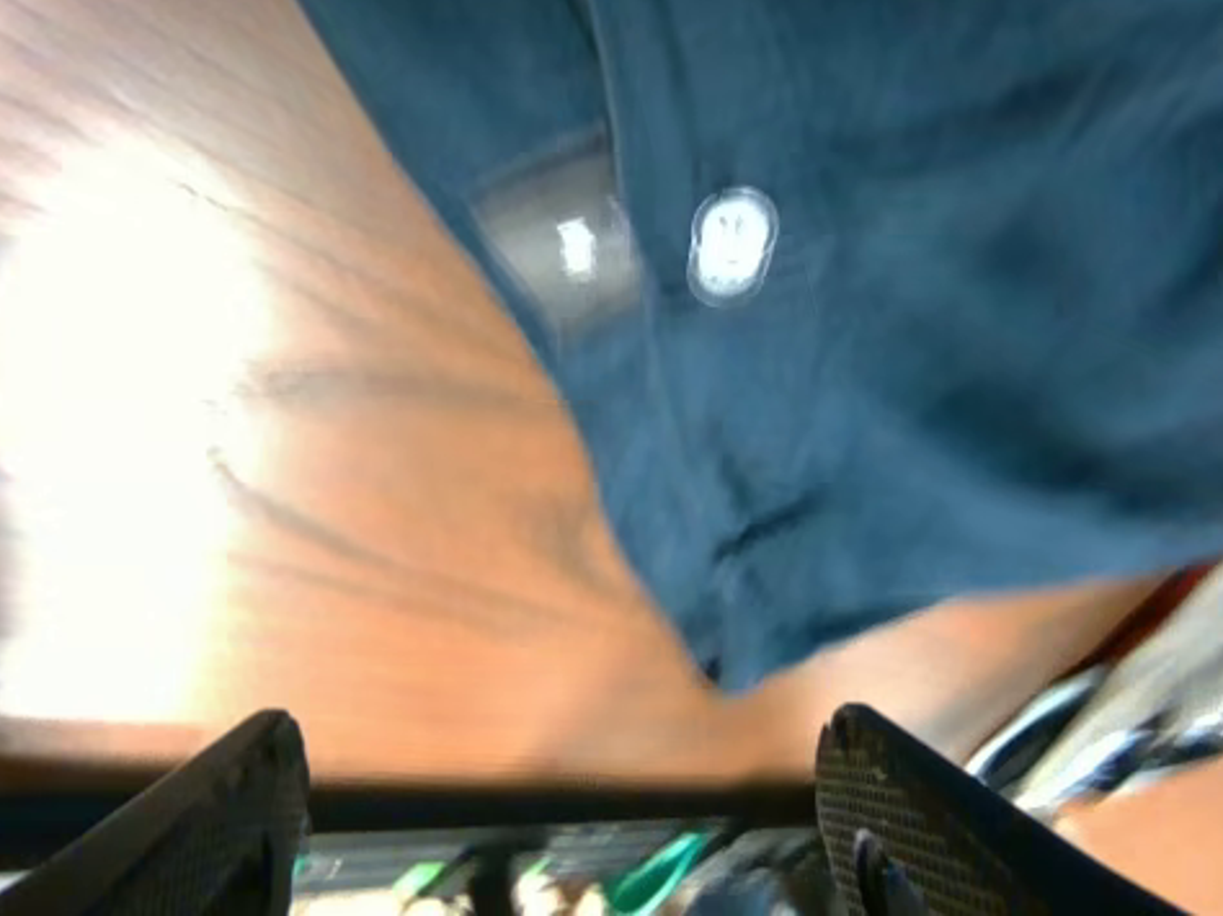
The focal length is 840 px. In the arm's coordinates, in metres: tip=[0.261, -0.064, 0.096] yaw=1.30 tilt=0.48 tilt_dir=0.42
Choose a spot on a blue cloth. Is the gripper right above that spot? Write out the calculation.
Blue cloth: at (1035, 378)
Spot straight below the gripper: (389, 246)
Error right in the image ≈ 0.189 m
Error up in the image ≈ -0.080 m
Image right, in the arm's axes = (cos(yaw), sin(yaw)) = (cos(1.30), sin(1.30)) = (0.267, 0.964)
Image up, in the arm's axes = (-sin(yaw), cos(yaw)) = (-0.964, 0.267)
Move = error right × image right + error up × image up = 0.189 × (0.267, 0.964) + (-0.080) × (-0.964, 0.267) = (0.128, 0.161) m
Target = tip + move = (0.261, -0.064) + (0.128, 0.161) = (0.389, 0.097) m
Length of the move = √(0.128² + 0.161²) = 0.206 m
Lined up (within 0.02 m)? 0.206 ≥ 0.02, so no
